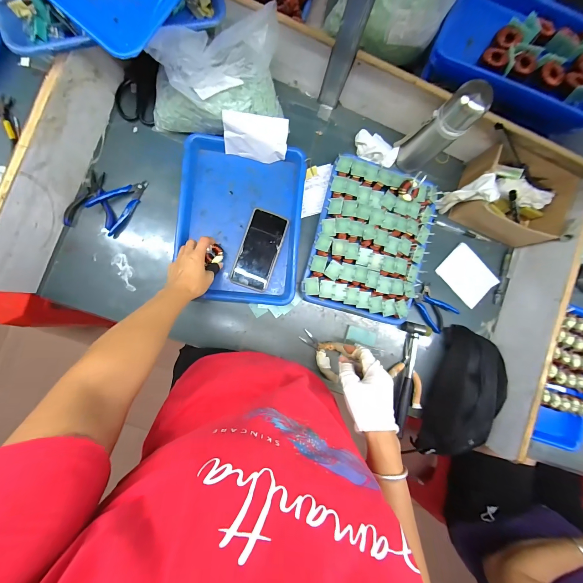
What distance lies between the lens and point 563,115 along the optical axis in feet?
1.776

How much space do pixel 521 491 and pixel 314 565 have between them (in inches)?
40.45

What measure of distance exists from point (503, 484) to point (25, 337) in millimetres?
1991

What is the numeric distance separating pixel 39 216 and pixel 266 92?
0.480 m

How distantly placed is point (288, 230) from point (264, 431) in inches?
16.90

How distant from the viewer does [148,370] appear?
1.099ft

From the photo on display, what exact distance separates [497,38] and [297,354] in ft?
2.489

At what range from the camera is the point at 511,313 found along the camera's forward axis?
2.027 ft

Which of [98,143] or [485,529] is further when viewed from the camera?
[485,529]

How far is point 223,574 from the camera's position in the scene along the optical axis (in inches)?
5.53

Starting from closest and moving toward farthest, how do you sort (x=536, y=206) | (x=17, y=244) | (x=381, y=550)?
1. (x=381, y=550)
2. (x=17, y=244)
3. (x=536, y=206)

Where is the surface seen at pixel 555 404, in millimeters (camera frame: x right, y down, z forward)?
(622, 267, 626)

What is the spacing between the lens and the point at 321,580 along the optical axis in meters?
0.161

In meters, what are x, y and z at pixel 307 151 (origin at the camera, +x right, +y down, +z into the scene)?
(0.035, -0.309, 0.588)

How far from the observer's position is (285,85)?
0.600m

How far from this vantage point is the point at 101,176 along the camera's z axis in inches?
21.36

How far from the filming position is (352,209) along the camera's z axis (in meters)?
0.559

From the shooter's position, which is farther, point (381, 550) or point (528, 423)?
point (528, 423)

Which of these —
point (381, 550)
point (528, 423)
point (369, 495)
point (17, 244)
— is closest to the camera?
point (381, 550)

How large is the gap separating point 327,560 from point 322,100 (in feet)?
2.429

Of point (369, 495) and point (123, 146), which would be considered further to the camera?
point (123, 146)

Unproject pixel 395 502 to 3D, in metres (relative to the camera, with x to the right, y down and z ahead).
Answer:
(0.126, 0.256, 0.322)

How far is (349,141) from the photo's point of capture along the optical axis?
0.610m
